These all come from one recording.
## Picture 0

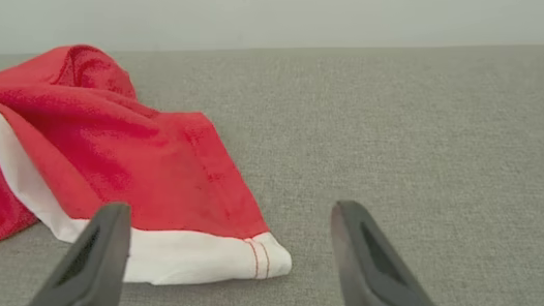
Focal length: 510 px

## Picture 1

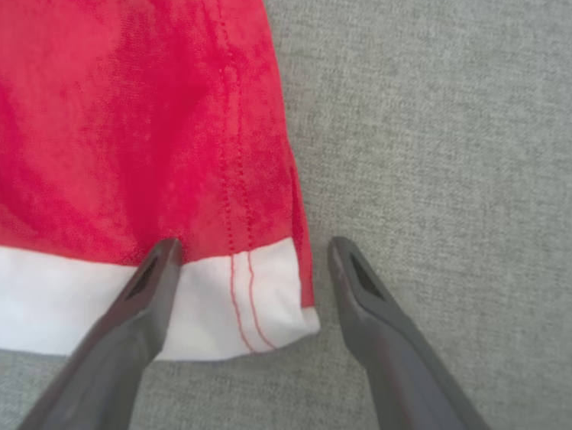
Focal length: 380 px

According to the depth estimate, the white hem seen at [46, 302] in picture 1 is 9.5 cm from the camera.
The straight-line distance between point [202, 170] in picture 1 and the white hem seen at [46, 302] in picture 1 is 5.4 cm.
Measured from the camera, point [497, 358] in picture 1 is 9.8 cm away.
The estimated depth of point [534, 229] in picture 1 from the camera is 10.4 cm.
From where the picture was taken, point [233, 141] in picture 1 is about 9.9 cm away.
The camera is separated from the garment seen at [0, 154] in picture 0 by 24.9 cm.
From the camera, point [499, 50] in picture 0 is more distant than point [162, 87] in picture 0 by 6.2 cm.
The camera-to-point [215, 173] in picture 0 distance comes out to 29.0 cm.
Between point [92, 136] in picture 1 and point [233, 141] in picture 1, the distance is 3.9 cm.
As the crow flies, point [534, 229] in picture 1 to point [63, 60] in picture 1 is 13.9 cm.
